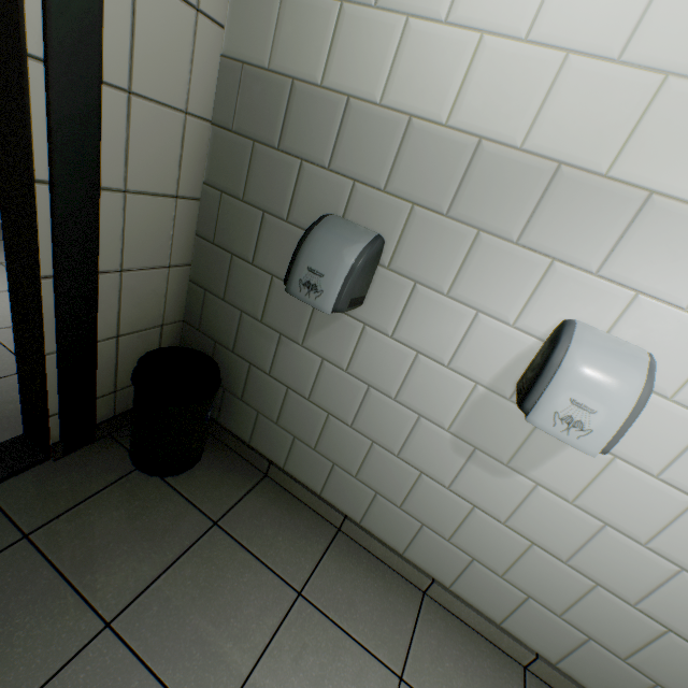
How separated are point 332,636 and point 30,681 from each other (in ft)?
3.25

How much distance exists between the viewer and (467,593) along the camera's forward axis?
160 cm

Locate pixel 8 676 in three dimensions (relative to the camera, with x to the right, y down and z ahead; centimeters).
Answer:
(-102, 101, 104)

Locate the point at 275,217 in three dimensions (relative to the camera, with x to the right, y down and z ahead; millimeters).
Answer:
(-299, -553, 1506)

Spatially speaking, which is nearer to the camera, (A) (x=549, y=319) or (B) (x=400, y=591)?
(A) (x=549, y=319)

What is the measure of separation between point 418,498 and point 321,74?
1772mm

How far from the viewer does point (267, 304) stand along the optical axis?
5.44 ft

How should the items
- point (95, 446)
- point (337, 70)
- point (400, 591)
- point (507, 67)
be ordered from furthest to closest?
1. point (95, 446)
2. point (400, 591)
3. point (337, 70)
4. point (507, 67)

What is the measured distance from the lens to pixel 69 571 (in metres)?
1.31

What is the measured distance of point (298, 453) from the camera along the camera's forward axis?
6.02 feet

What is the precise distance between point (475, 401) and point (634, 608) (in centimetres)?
96

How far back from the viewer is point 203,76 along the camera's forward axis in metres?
1.39

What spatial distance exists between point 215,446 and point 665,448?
80.0 inches

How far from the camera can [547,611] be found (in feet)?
4.74

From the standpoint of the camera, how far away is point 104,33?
1.07 meters

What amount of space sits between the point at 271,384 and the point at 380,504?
81cm

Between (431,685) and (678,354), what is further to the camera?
(431,685)

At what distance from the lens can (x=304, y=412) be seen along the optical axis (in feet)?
5.70

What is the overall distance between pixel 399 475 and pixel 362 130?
4.71ft

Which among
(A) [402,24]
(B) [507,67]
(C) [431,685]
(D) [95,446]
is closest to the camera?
(B) [507,67]

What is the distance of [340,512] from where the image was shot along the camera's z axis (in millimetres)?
1806

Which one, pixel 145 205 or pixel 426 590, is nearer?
pixel 145 205

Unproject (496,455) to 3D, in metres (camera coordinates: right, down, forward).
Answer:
(0.60, 0.44, 1.36)
